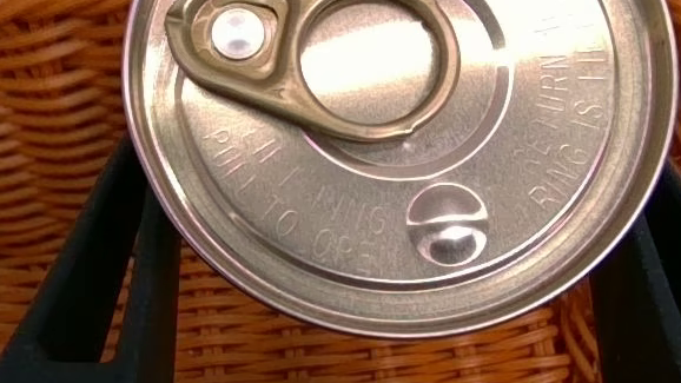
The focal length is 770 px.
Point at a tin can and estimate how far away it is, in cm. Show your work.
Position in the image: (399, 74)
Endpoints: (124, 76), (678, 76)
Apparent span = 678 - 124 = 554 px
True span ≈ 7.2 cm
Distance from the camera = focal length × true span / apparent span = 770 × 7.2 / 554 = 10.0 cm
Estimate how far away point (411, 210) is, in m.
0.096
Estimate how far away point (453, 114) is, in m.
0.099
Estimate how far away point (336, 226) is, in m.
0.096
